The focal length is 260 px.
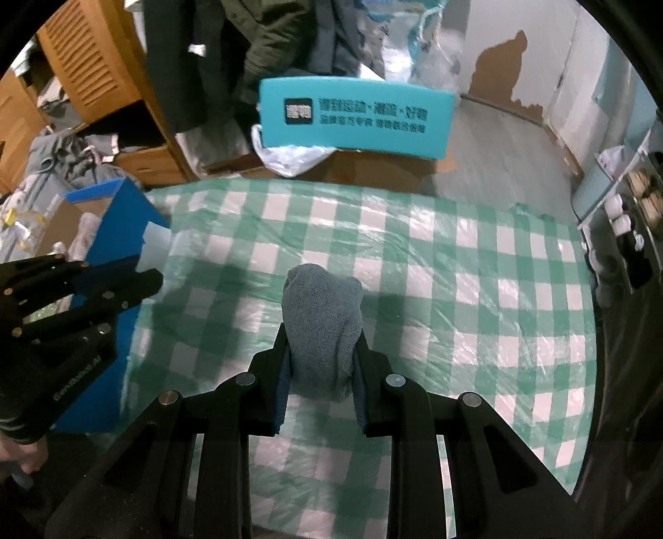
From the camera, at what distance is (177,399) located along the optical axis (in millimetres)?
63

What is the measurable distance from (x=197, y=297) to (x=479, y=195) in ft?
2.977

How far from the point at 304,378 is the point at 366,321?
162mm

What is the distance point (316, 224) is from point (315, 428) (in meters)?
0.223

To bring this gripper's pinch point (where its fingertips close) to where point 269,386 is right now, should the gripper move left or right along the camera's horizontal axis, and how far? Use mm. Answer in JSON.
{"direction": "left", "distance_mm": 18}

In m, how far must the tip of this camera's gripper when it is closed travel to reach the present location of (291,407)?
0.138

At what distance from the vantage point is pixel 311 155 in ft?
1.417

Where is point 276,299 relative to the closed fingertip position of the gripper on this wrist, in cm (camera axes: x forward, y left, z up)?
(14.0, 4.9, 0.3)

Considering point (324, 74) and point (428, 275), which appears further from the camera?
point (324, 74)

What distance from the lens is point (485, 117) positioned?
0.987 m

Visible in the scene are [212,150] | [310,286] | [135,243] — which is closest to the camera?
[310,286]

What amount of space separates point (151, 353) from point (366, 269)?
0.266 meters

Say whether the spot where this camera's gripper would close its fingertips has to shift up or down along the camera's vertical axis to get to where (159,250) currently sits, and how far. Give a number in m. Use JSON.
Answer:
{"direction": "up", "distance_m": 0.049}

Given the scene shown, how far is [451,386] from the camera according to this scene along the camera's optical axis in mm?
218

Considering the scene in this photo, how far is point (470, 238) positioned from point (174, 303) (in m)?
0.360

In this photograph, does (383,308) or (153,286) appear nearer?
(153,286)

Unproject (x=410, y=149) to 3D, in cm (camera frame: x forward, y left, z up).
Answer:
(40.6, -16.1, 21.5)

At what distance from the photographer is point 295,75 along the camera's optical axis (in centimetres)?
36.9

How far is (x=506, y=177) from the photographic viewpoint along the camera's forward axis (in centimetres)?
79.5

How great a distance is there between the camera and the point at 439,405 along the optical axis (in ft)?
0.221

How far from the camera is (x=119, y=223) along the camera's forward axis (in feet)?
0.731

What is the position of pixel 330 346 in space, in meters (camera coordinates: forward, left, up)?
(0.101, -0.004, -0.032)

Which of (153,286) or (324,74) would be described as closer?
(153,286)

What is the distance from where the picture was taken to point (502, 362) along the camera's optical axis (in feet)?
0.711

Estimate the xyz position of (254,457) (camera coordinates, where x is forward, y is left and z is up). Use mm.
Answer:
(193, 65, -184)

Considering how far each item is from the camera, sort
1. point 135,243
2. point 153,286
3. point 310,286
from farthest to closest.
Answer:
point 135,243
point 153,286
point 310,286

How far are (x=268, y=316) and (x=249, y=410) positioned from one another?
19.8cm
